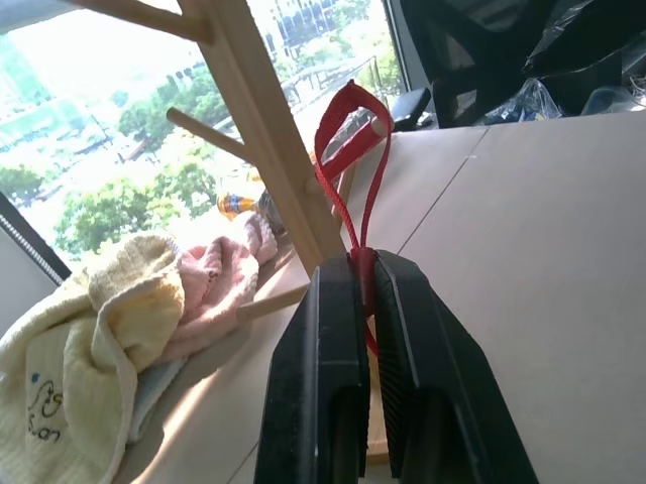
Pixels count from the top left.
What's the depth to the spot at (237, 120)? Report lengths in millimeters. 163 millimeters
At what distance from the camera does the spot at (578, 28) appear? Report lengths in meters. 0.966 meters
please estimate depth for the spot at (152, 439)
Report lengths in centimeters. 33.6 centimeters
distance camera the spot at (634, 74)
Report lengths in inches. 39.0 inches
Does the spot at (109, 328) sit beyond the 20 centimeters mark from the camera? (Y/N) Y
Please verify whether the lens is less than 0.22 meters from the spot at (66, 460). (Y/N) N
